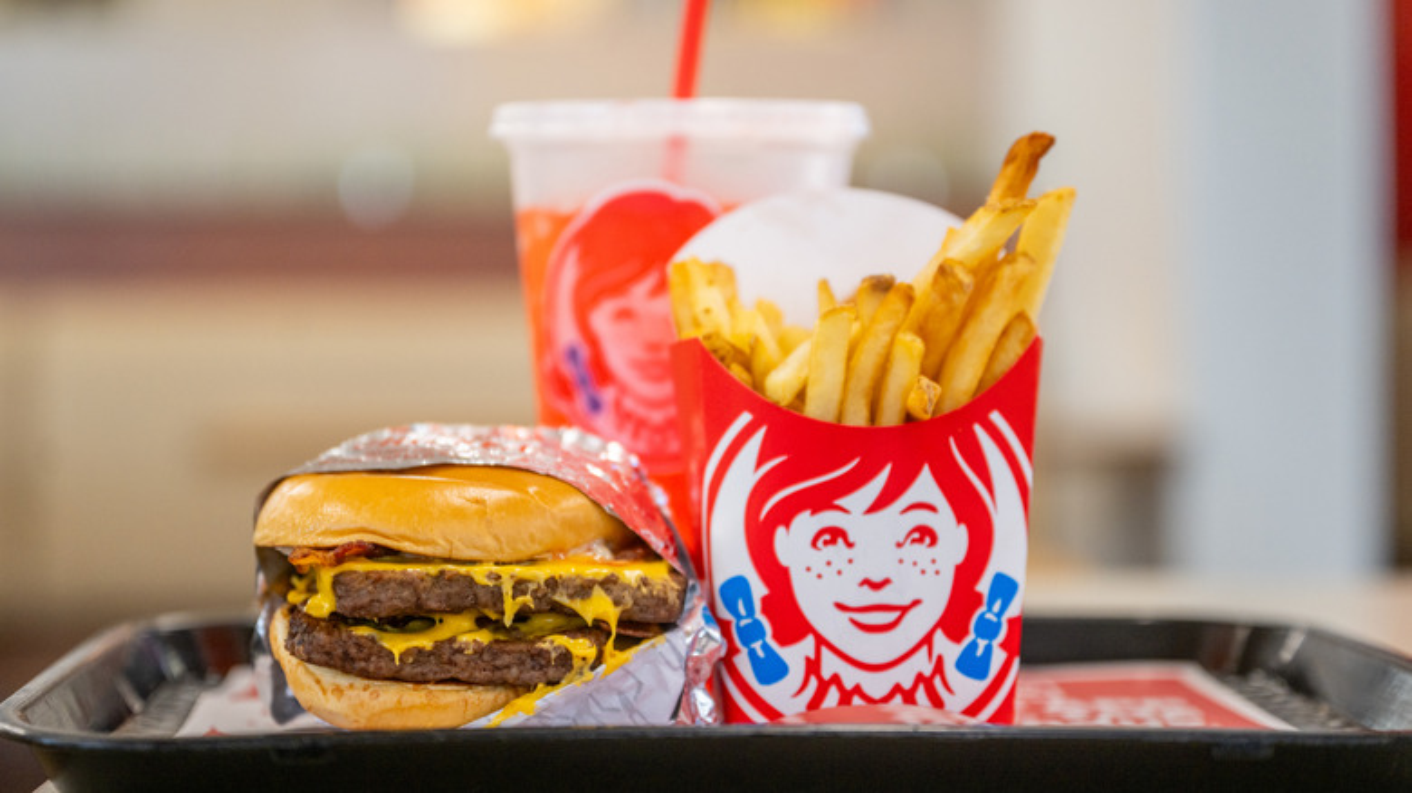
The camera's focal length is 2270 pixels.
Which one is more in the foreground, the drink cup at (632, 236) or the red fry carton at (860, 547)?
The red fry carton.

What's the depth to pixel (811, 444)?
Approx. 60.9 cm.

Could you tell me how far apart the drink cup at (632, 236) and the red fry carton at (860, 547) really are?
Approx. 17.0 cm.

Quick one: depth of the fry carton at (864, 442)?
Approx. 60.6 cm.

